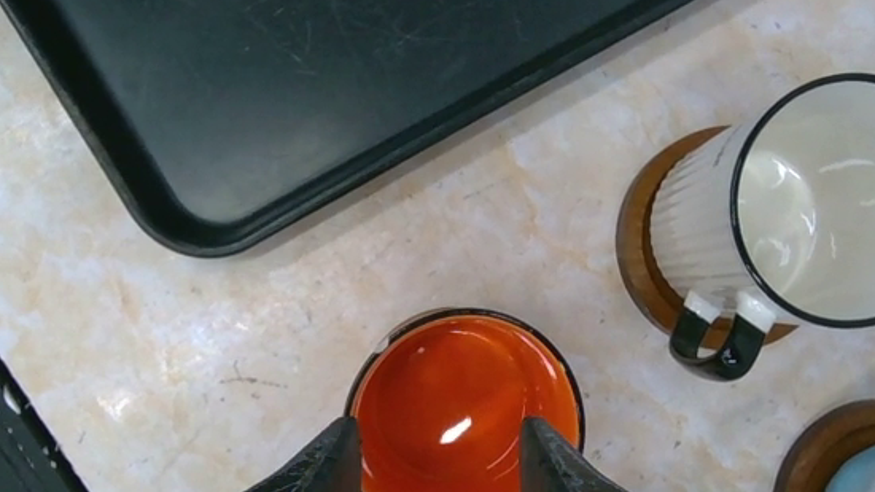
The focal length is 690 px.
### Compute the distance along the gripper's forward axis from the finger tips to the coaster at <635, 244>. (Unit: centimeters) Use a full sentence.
Along the gripper's pointing direction, the coaster at <635, 244> lies ahead of the fingertips by 16.7 centimeters.

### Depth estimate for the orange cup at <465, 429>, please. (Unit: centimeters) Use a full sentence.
The camera sees the orange cup at <465, 429> at a depth of 32.8 centimeters.

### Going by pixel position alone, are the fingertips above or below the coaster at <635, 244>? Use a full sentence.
The fingertips appear below the coaster at <635, 244> in the frame.

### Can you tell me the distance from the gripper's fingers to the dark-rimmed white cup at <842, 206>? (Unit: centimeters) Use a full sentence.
The separation between the fingertips and the dark-rimmed white cup at <842, 206> measures 25.4 centimeters.

